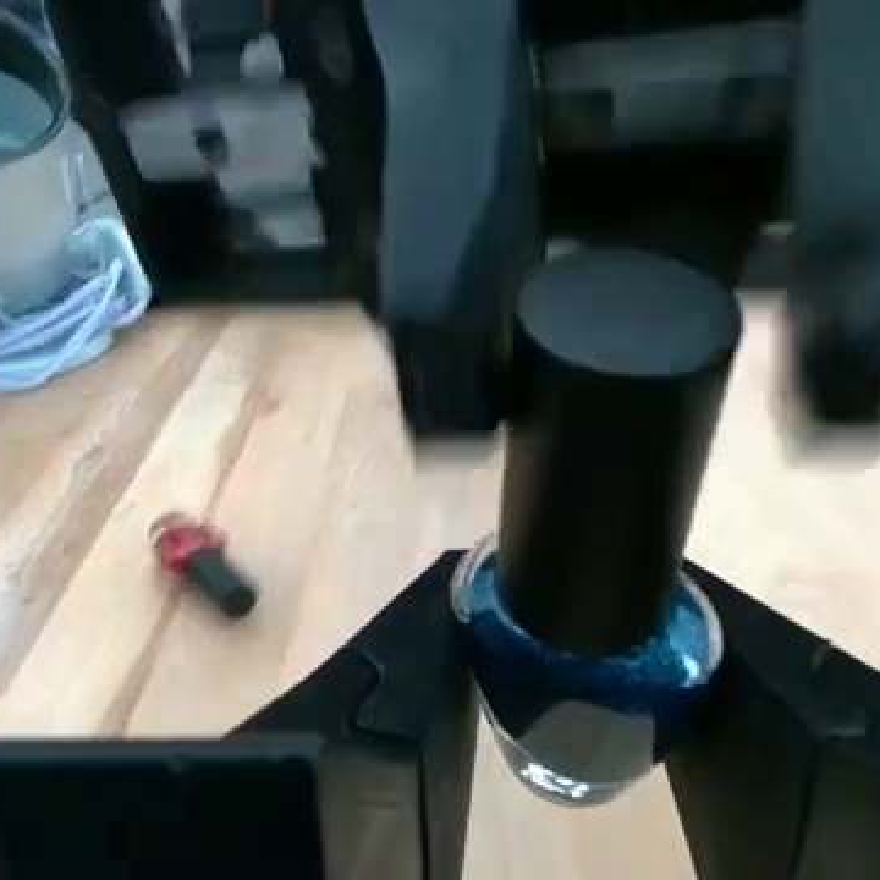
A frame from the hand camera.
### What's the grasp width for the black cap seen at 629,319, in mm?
around 17 millimetres

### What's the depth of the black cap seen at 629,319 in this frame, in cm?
around 6.4 centimetres

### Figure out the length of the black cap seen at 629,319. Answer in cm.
around 3.7 centimetres

